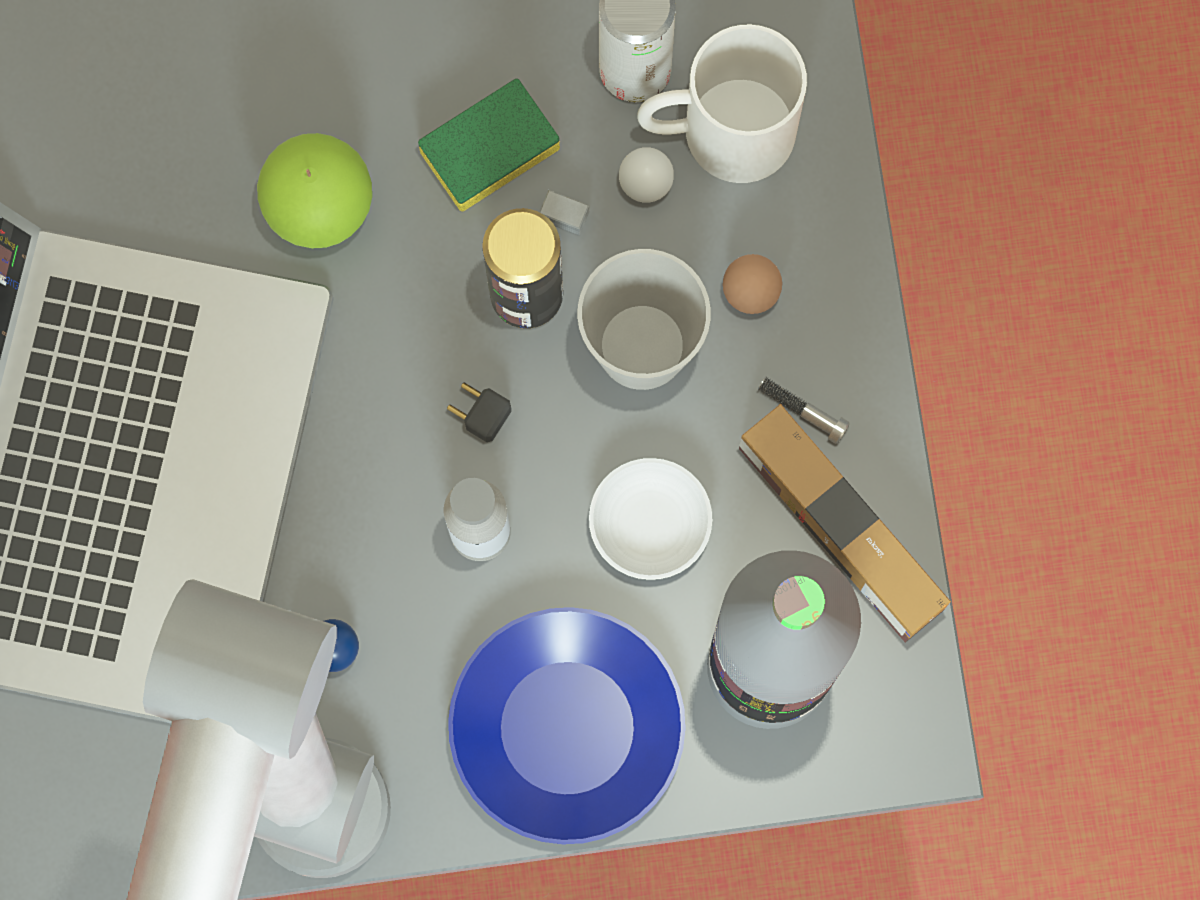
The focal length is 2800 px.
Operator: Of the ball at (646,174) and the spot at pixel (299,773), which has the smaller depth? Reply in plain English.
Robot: The spot at pixel (299,773) is nearer.
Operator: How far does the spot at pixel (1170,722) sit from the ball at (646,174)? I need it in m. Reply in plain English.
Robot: I'd say 0.93m.
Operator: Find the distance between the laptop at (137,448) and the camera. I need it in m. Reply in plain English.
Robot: It's about 2.00m away.
